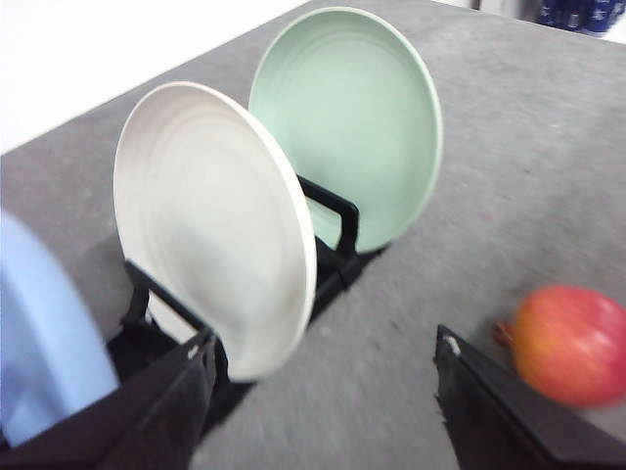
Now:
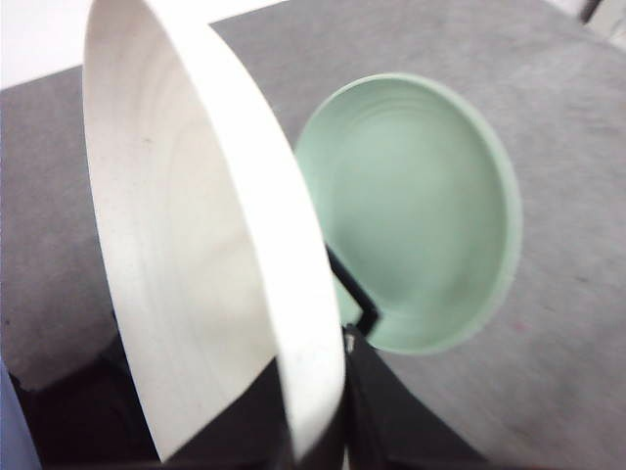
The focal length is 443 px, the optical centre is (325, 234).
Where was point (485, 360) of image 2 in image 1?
[466, 248]
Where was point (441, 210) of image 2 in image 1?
[381, 110]
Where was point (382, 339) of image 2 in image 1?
[369, 243]
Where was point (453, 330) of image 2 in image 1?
[422, 198]
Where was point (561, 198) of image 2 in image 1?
[487, 121]
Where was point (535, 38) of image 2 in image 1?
[426, 25]
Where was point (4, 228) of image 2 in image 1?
hidden
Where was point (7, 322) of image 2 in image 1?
hidden
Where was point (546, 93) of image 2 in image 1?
[448, 57]
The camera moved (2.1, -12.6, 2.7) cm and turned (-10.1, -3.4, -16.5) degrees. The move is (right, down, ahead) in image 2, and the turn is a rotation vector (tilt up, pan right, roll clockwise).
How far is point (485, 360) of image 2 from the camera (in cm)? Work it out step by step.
Same point in image 1: (466, 248)
Lens distortion: small
With the camera's turn undone = (466, 248) rotated by (10.1, 3.4, 16.5) degrees = (497, 215)
Shift in y = 215 - 360 = -145 px
Pixels from centre = 215 - 234 = -19 px
Depth = (focal length × move down - pixels from centre × move ahead) / shift = (443 × (-12.6) - (-19) × 2.7) / (-145) = (-5581.8 - (-51.3)) / (-145) = -5530.5 / (-145) = 38.1 cm
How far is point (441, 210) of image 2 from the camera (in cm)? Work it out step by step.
Same point in image 1: (381, 110)
Lens distortion: small
With the camera's turn undone = (381, 110) rotated by (10.1, 3.4, 16.5) degrees = (460, 47)
Shift in y = 47 - 210 = -163 px
Pixels from centre = 47 - 234 = -187 px
Depth = (focal length × move down - pixels from centre × move ahead) / shift = (443 × (-12.6) - (-187) × 2.7) / (-163) = (-5581.8 - (-504.9)) / (-163) = -5076.9 / (-163) = 31.1 cm
